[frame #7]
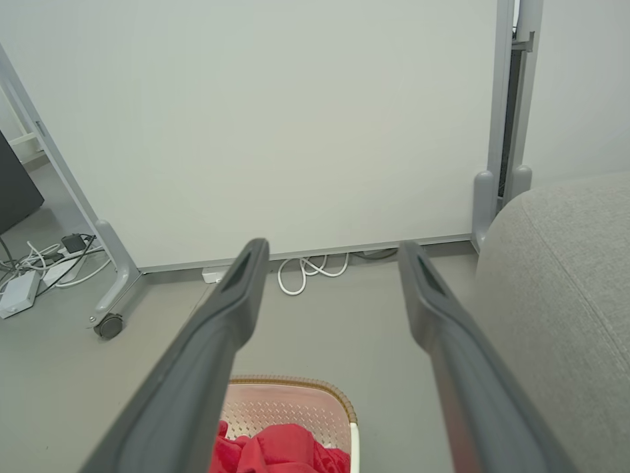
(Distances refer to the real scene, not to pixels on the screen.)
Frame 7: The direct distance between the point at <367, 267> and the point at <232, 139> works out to 47.0cm.
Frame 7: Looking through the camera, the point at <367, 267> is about 89.0cm away.
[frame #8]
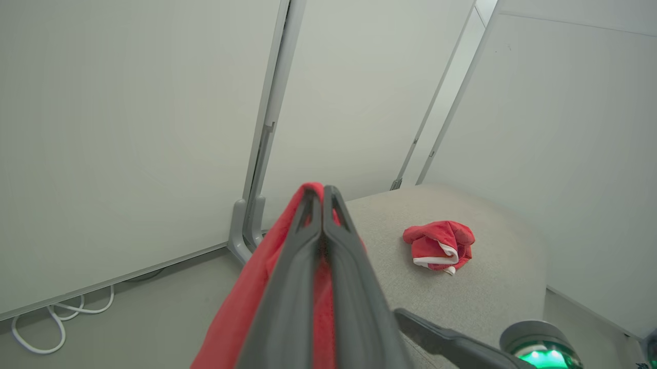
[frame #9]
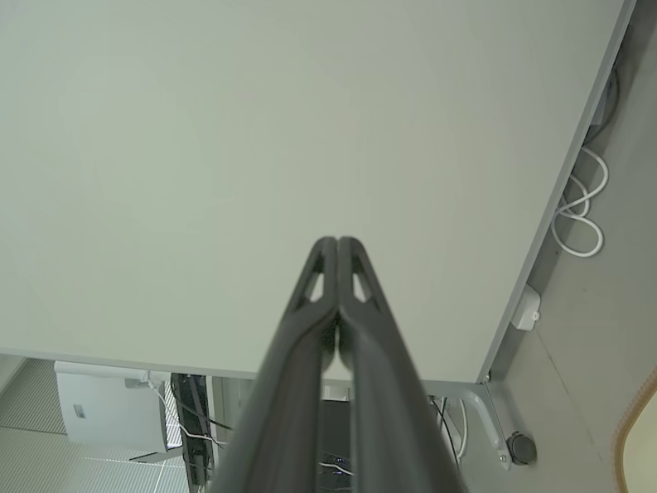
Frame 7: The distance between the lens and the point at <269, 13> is 58.1cm.
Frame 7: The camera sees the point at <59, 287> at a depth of 113.5cm.
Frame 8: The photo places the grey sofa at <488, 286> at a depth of 53.5cm.
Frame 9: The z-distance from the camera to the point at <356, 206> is 76.9cm.
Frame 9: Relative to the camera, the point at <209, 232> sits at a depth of 80.5cm.
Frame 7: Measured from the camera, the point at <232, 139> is 72.2cm away.
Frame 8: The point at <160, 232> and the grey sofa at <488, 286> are 80.9cm apart.
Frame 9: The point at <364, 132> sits 69.4cm from the camera.
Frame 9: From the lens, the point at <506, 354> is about 103.5cm away.
